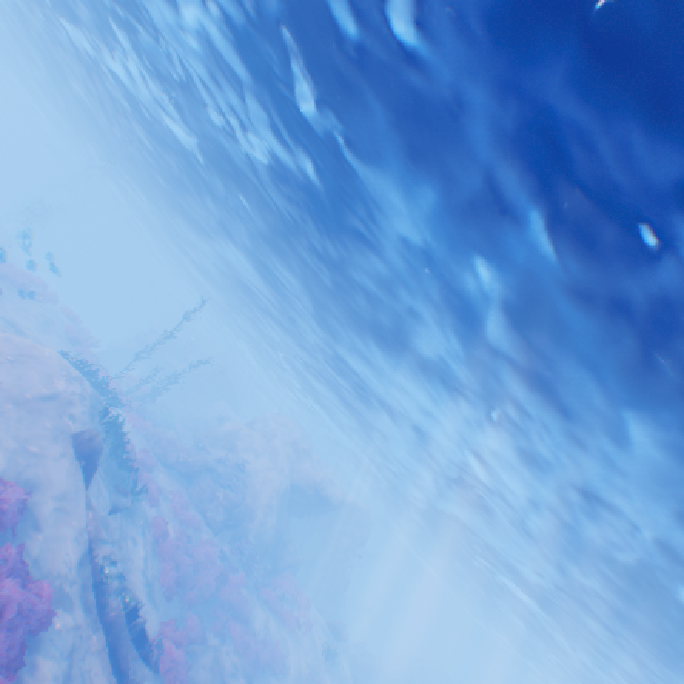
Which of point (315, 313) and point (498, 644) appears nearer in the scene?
point (315, 313)

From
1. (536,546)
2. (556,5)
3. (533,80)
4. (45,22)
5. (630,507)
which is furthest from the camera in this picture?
(45,22)

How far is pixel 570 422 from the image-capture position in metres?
13.0

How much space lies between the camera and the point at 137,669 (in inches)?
459

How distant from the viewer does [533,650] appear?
4175 centimetres

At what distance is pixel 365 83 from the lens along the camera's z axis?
10.3m

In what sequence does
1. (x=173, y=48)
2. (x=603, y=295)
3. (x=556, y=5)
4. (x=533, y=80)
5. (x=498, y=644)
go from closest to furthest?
1. (x=556, y=5)
2. (x=533, y=80)
3. (x=603, y=295)
4. (x=173, y=48)
5. (x=498, y=644)

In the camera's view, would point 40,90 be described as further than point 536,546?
Yes

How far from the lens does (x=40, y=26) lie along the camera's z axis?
28.7 m

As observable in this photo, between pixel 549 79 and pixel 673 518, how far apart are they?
10.6 metres

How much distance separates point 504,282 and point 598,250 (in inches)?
104

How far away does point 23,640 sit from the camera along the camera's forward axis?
9.25m

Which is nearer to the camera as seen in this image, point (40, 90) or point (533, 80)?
point (533, 80)

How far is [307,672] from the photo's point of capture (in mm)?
25555

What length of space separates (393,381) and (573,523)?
8.60 meters

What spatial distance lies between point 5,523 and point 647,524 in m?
16.0

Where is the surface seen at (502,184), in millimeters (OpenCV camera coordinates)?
(2847, -2812, 9288)

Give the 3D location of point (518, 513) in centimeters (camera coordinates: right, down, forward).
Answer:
(728, 723, 2093)

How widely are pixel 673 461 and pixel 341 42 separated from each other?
10963 millimetres

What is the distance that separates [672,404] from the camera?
32.0 ft

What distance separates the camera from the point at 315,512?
34180mm

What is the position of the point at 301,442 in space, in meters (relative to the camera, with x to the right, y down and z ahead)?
(-3.14, 7.54, 36.04)

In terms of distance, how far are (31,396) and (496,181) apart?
14.6 m
